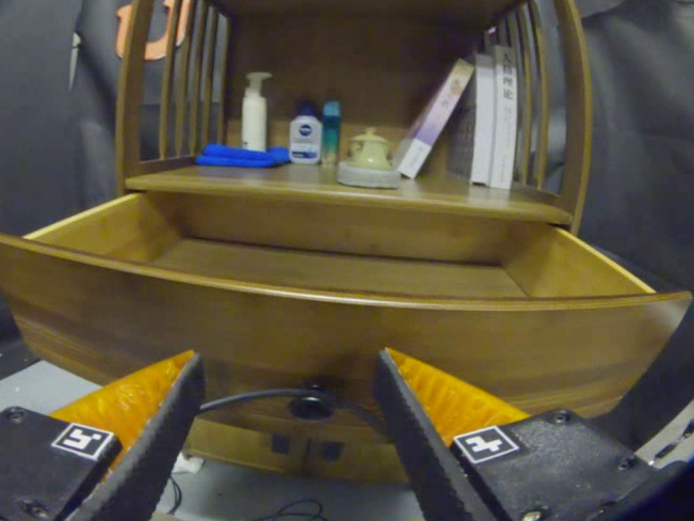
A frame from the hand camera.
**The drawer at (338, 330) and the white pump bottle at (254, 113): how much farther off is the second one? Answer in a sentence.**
The white pump bottle at (254, 113) is farther by 41 centimetres.

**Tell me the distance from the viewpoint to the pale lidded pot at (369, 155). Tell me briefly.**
39 centimetres.

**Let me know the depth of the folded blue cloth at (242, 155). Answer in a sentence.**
It's roughly 52 centimetres from the lens.

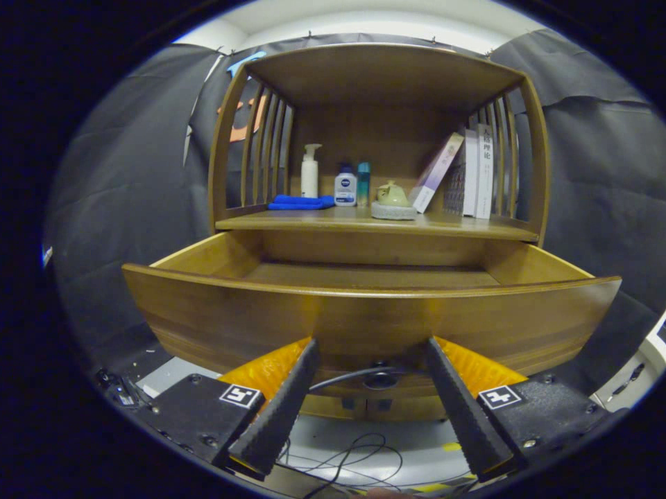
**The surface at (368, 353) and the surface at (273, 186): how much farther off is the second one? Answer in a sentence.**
The surface at (273, 186) is farther by 43 centimetres.

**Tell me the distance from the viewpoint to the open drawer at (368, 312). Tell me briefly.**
13 centimetres.

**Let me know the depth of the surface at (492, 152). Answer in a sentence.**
It's roughly 37 centimetres from the lens.

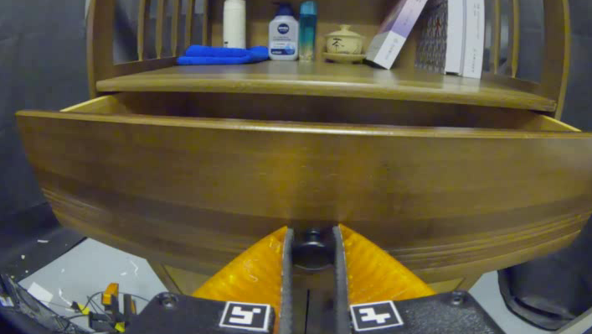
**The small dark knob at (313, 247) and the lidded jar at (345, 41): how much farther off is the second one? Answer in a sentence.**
The lidded jar at (345, 41) is farther by 29 centimetres.

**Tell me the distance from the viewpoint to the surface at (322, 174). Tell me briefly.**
13 centimetres.

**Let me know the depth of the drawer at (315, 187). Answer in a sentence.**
It's roughly 13 centimetres from the lens.

